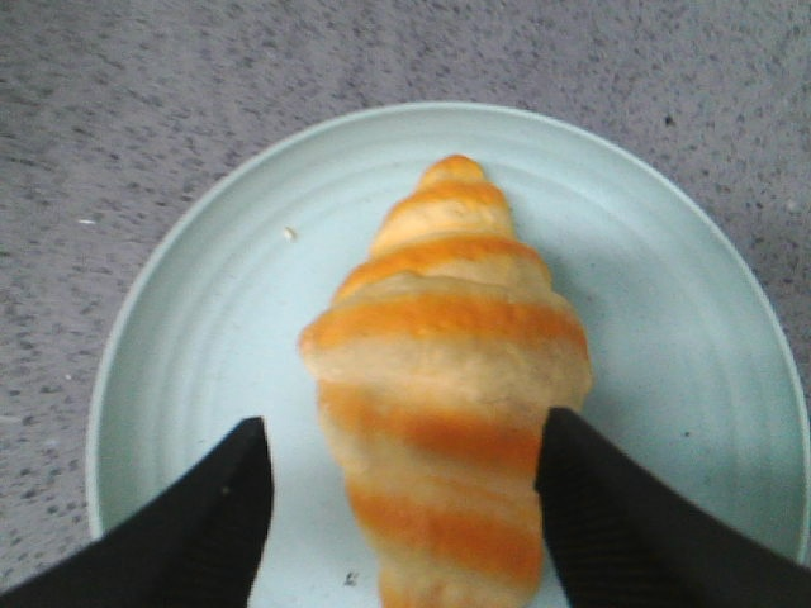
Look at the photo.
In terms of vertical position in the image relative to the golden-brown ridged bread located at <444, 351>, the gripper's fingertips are further down.
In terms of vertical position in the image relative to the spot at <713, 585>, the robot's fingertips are further up.
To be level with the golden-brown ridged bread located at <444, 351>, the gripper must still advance 0.042 metres.
